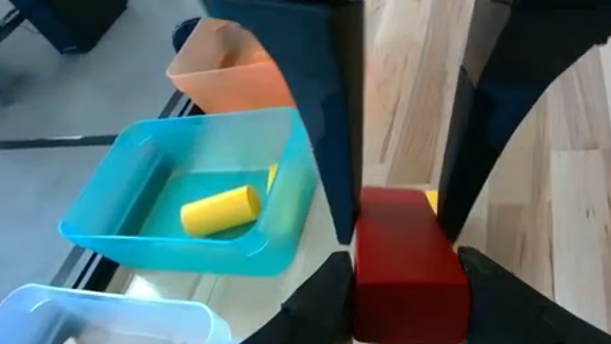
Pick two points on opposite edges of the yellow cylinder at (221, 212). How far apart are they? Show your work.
True size ≈ 3.1 cm
Endpoints: (216, 194), (226, 230)
Apparent size = √((226 - 216)² + (230 - 194)²) = 37 px
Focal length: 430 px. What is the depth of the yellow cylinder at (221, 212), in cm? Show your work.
Depth = focal length × true size / apparent size = 430 × 3.1 / 37 = 36.0 cm
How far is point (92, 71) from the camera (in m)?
2.680
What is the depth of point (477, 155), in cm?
11.3
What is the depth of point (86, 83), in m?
2.601
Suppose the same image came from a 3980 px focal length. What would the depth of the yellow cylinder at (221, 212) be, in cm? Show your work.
Depth = focal length × true size / apparent size = 3980 × 3.1 / 37 = 333.5 cm
